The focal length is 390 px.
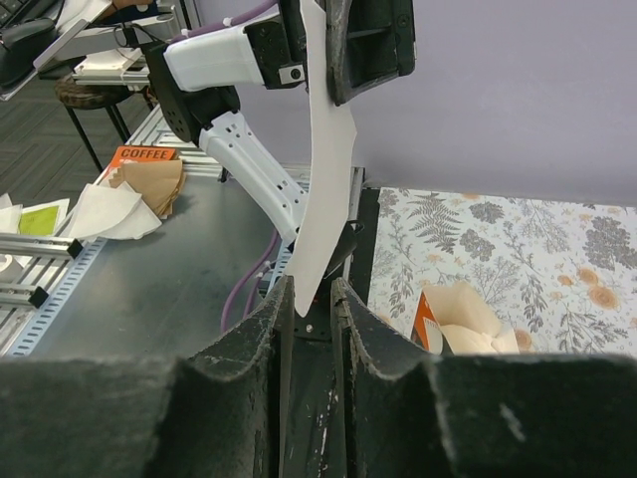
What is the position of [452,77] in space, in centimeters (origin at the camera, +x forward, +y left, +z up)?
(66.5, -23.3, 28.0)

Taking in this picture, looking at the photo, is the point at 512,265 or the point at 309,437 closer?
the point at 309,437

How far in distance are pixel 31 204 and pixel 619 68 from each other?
2.49 meters

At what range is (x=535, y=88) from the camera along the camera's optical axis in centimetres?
65.4

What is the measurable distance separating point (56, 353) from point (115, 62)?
99.1 cm

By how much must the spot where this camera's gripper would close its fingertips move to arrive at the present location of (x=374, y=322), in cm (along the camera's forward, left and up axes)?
(-5.0, -1.7, -0.3)

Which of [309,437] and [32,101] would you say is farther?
[32,101]

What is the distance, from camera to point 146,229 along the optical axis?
0.73m

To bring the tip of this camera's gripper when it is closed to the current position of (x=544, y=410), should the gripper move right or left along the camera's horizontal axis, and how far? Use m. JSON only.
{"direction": "right", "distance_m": 0.021}

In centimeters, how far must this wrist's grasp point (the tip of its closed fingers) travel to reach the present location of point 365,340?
6.4

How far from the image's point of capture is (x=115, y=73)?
1.18 metres

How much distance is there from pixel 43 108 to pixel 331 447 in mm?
3276

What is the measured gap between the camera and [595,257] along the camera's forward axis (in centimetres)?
64.7

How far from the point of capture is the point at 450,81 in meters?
0.67

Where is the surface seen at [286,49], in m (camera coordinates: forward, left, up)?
(0.325, 0.026, 0.160)

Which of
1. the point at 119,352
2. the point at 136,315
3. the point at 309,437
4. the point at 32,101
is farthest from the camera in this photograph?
the point at 32,101

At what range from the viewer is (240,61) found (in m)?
0.38

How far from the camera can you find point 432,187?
847 mm

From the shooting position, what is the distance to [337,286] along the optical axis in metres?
0.13

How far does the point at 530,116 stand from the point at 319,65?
680 mm

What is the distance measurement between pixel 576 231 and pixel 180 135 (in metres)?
0.68

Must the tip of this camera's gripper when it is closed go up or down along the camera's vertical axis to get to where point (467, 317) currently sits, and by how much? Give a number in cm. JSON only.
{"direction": "down", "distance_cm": 7.9}

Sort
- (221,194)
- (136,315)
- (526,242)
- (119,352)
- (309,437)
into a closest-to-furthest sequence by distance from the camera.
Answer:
(309,437) → (119,352) → (136,315) → (526,242) → (221,194)

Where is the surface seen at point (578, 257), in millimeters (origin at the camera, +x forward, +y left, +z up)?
(649, -440, -29)

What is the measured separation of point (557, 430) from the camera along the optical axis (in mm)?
30

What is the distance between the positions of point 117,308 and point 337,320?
0.63 m
